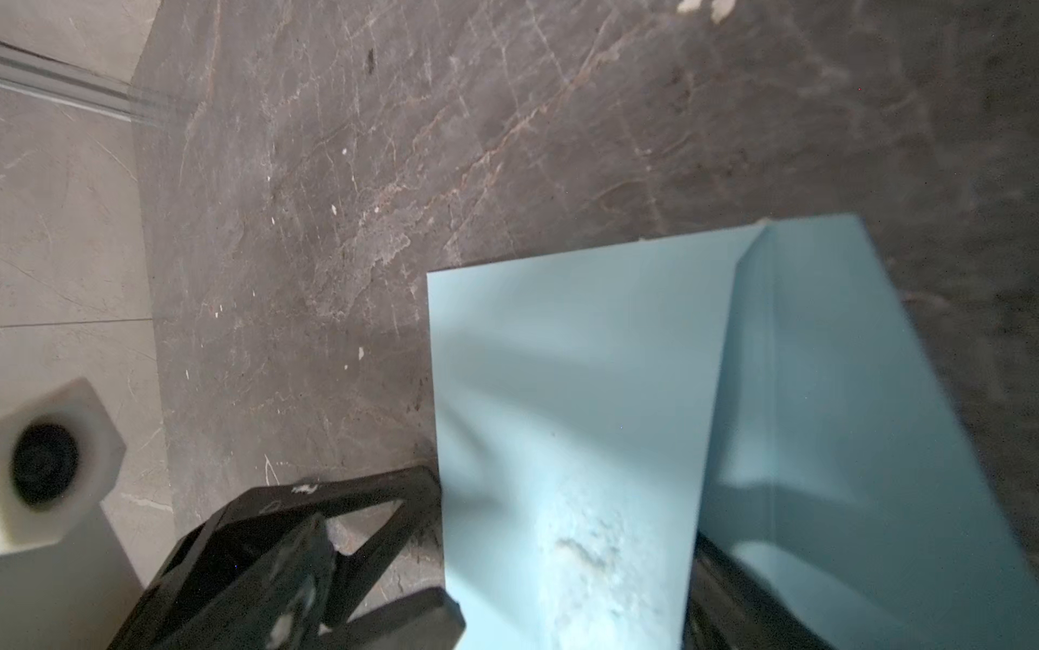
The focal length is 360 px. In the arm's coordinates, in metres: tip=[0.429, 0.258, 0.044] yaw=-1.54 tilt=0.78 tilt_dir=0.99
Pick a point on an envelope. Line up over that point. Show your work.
Envelope: pixel (672, 387)
Going straight down, the gripper lands at: (549, 488)
Error right in the picture ≈ 0.036 m
Error up in the picture ≈ 0.036 m
Picture right, in the arm's axes = (cos(yaw), sin(yaw)) = (cos(-1.54), sin(-1.54)) = (0.031, -1.000)
Picture up, in the arm's axes = (-sin(yaw), cos(yaw)) = (1.000, 0.031)
Move = error right · picture right + error up · picture up = 0.036 · (0.031, -1.000) + 0.036 · (1.000, 0.031) = (0.037, -0.035) m
Goal = tip + move = (0.429, 0.258) + (0.037, -0.035) = (0.466, 0.223) m
Distance to move = √(0.037² + (-0.035)²) = 0.051 m
Lined up before moving (within 0.02 m)? 0.051 ≥ 0.02, so no
